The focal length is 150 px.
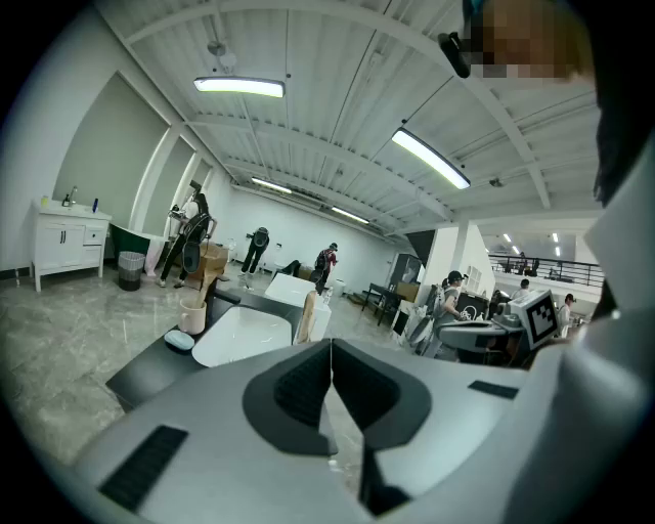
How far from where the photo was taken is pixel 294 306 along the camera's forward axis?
0.94m

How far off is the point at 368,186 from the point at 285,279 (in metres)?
2.66

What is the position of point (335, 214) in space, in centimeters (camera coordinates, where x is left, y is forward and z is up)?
(-23.7, 488.5, 159.1)

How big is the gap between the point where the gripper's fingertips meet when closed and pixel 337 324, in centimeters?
296.2

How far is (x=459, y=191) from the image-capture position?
81.49 inches

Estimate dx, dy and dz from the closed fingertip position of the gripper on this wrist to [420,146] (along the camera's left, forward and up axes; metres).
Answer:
(-1.005, 1.195, 1.334)

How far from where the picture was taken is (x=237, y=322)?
63.4cm

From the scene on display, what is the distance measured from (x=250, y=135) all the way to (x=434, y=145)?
10.402ft

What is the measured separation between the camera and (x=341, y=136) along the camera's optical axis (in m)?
1.94

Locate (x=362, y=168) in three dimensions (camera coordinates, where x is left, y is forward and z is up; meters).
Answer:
(-0.585, 2.315, 1.592)

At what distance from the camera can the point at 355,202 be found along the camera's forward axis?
4089 mm

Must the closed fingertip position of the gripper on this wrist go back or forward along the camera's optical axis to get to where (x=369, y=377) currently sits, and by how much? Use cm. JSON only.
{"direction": "back", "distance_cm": 3.6}

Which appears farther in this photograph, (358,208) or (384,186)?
(358,208)

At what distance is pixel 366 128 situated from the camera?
1638mm

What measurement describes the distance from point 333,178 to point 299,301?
2.94m

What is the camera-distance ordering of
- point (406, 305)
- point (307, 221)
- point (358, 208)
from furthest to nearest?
point (307, 221) > point (358, 208) > point (406, 305)

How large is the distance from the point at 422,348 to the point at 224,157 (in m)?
6.39

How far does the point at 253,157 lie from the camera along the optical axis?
3.16 meters

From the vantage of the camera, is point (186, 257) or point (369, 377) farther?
point (186, 257)

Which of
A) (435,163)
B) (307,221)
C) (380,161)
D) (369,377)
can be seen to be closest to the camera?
(369,377)

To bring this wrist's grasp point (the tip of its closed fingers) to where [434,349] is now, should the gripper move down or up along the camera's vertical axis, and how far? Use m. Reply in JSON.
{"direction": "down", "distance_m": 1.223}

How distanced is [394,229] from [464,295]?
9.813 feet

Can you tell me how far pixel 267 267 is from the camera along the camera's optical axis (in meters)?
4.92

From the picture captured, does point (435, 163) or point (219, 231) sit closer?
point (435, 163)

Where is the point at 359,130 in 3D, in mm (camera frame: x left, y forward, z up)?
(-439, 1716, 1833)

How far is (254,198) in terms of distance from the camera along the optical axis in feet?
15.18

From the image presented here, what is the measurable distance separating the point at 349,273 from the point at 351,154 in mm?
3677
